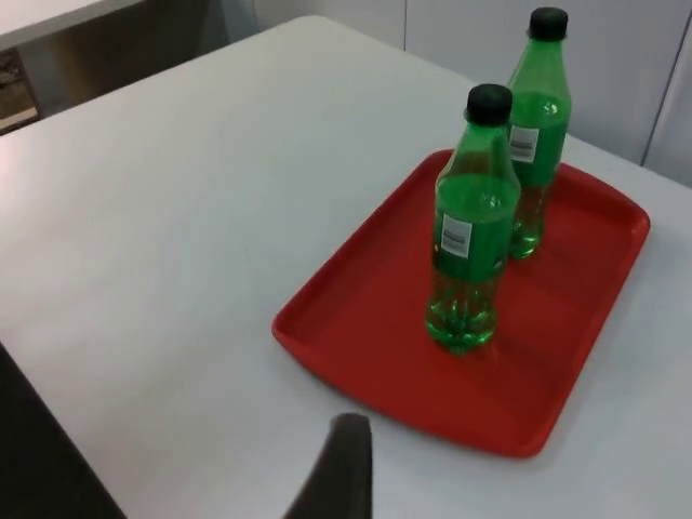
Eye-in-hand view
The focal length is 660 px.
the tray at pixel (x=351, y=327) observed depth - 60.8 cm
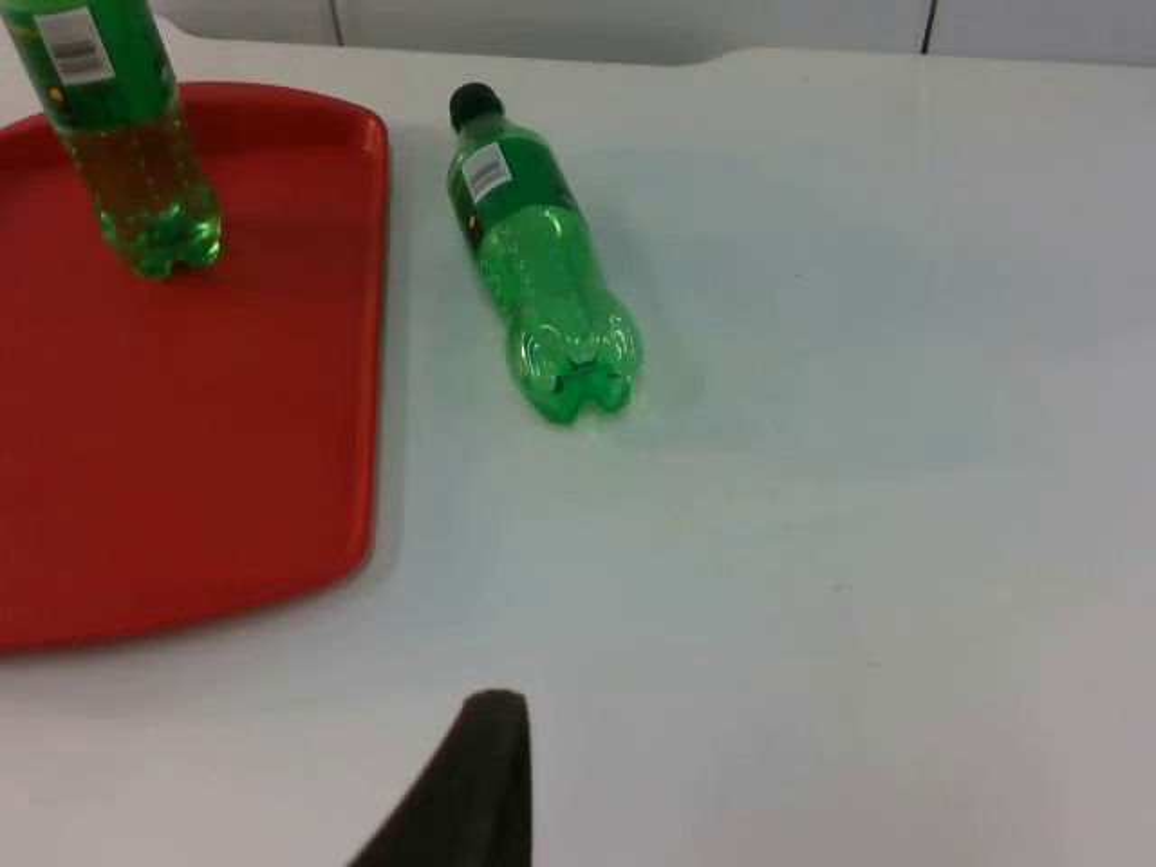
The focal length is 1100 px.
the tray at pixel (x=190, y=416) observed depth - 52.8 cm
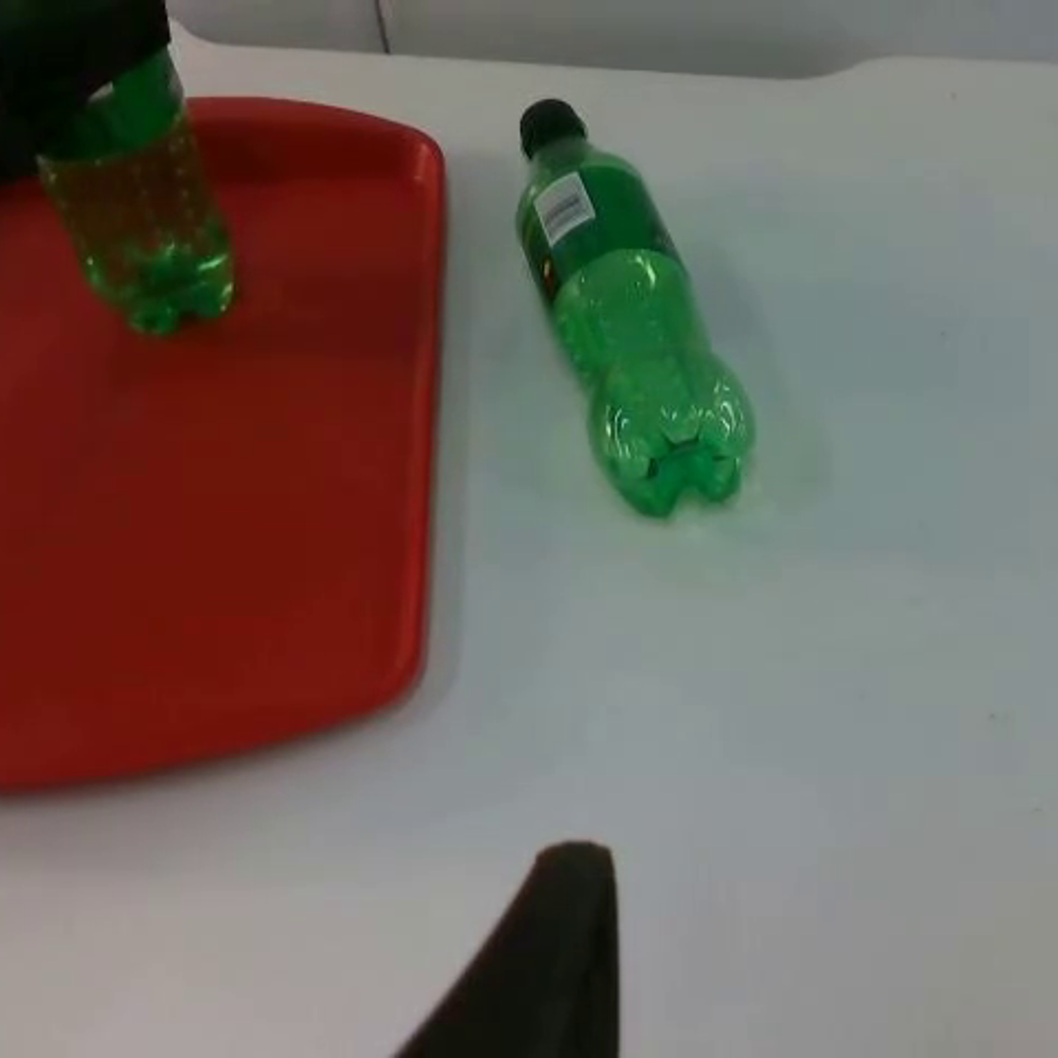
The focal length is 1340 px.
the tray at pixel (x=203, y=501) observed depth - 52.9 cm
